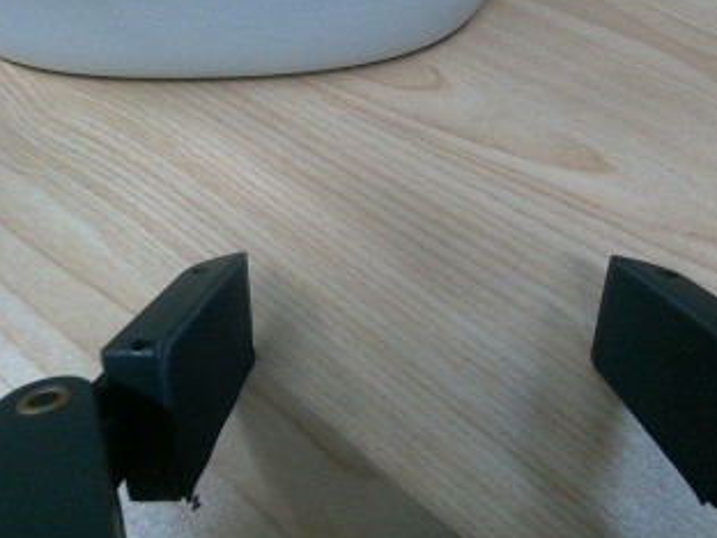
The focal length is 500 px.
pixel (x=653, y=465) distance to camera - 3.6 in
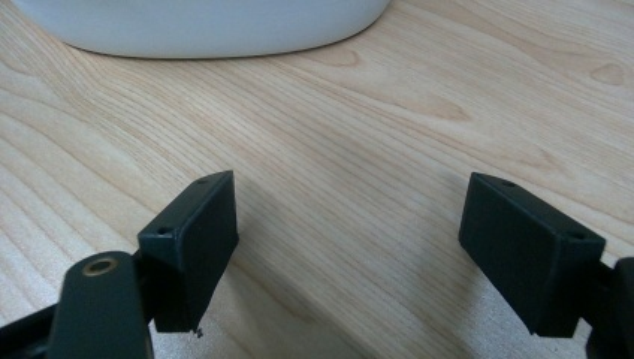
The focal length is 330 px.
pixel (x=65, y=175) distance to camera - 4.5 in
